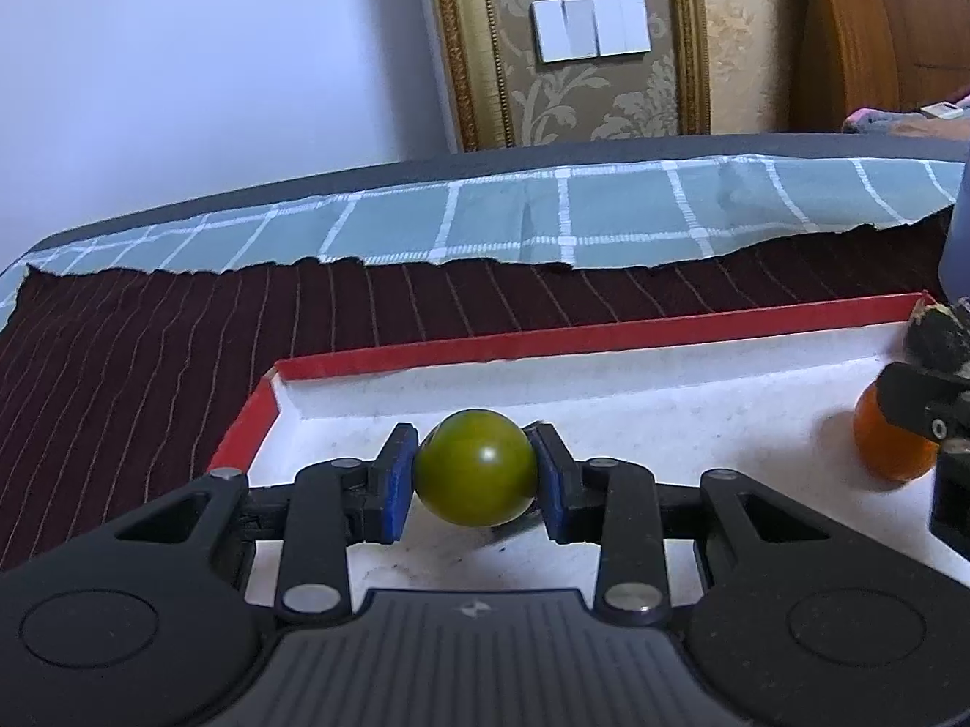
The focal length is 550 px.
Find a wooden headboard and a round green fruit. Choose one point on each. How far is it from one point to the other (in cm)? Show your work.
Wooden headboard: at (900, 12), depth: about 69.8 cm
Round green fruit: at (477, 460), depth: about 12.9 cm
Gap across the image: about 101.2 cm
Depth gap = 69.8 - 12.9 = 56.9 cm
Total distance = sqrt(gap across the image^2 + depth gap^2) = sqrt(101.2^2 + 56.9^2) = 116.1 cm
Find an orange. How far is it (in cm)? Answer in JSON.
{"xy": [896, 454], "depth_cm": 15.1}
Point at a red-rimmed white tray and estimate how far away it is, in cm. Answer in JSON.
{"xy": [754, 392], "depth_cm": 21.5}
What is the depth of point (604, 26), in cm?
68.9
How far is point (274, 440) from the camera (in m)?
0.218
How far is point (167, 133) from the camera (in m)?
0.732
